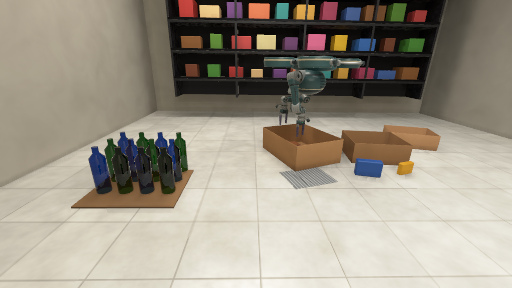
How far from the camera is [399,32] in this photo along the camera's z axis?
11.226ft

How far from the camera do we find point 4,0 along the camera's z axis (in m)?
1.55

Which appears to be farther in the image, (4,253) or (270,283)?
(4,253)

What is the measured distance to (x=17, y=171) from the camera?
1640 millimetres

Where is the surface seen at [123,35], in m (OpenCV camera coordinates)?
(-1.774, -1.453, 2.997)

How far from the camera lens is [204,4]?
3.24 m

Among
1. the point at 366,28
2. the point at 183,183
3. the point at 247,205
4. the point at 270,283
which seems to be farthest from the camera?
the point at 366,28

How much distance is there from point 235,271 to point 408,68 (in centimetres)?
369.0

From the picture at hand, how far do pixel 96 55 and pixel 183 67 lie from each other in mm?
1236

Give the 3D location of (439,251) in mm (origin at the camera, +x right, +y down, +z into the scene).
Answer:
(861, 505, 1051)

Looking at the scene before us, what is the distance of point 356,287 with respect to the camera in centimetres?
87.3

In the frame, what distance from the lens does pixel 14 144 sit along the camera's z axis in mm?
1618

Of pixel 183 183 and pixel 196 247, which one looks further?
pixel 183 183

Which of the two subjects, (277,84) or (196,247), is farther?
(277,84)

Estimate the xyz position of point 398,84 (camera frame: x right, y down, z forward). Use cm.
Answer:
(234.4, -97.9, 368.1)

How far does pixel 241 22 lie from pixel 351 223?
9.317 ft

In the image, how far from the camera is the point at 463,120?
3.36 metres

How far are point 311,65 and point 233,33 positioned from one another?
2.33 m

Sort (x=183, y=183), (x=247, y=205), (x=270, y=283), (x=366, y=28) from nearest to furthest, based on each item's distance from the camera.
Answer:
(x=270, y=283)
(x=247, y=205)
(x=183, y=183)
(x=366, y=28)

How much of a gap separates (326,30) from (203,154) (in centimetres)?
270.8

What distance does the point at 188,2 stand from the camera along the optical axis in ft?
9.64

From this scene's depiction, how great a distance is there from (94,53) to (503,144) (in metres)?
4.69

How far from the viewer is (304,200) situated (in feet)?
4.70
